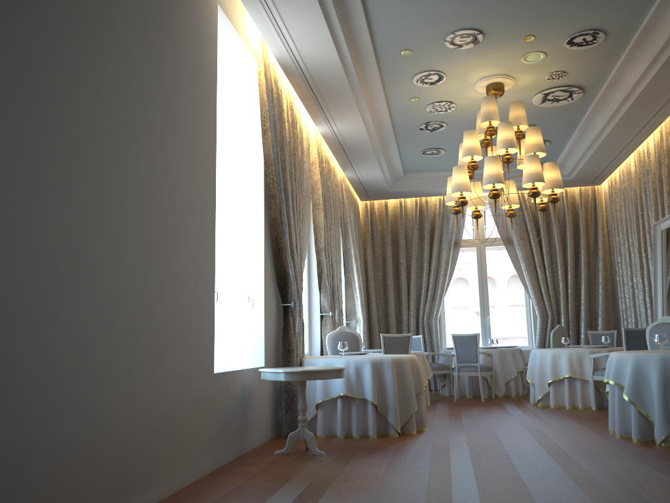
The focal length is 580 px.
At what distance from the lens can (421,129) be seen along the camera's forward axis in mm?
9170

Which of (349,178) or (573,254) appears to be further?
(573,254)

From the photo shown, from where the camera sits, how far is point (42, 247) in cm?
278

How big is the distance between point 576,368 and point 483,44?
4673mm

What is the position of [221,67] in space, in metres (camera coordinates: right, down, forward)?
(-1.27, -2.06, 6.48)

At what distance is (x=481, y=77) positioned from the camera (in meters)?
7.46

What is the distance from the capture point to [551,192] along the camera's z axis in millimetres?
7259

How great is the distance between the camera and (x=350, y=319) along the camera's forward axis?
11341 millimetres

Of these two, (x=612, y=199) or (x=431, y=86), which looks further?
(x=612, y=199)

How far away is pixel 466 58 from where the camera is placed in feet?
22.8

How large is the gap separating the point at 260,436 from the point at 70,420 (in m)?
3.13

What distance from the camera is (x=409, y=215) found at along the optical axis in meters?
12.7

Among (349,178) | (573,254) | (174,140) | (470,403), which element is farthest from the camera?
(573,254)

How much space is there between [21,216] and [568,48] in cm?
626

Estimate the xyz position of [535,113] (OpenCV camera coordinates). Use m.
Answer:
(3.01, -2.06, 8.70)

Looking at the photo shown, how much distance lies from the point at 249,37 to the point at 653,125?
20.1 ft

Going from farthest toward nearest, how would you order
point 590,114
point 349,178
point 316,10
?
point 349,178 → point 590,114 → point 316,10

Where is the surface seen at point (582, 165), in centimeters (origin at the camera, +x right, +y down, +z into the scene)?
(448, -156, 1049)

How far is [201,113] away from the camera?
478 centimetres

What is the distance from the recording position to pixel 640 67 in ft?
23.1

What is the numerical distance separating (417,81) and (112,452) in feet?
19.2

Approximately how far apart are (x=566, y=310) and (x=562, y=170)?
9.07 ft

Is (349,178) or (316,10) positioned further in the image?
(349,178)
